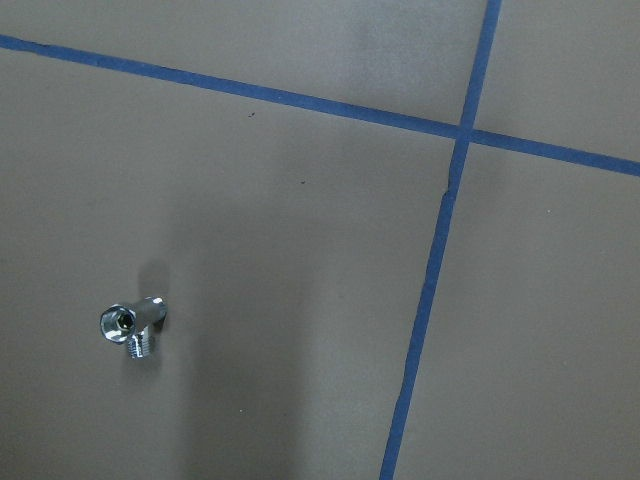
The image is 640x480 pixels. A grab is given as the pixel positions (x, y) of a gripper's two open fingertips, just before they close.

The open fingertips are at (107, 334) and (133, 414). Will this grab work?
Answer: No

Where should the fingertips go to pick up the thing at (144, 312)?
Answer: [[100, 340], [180, 302]]

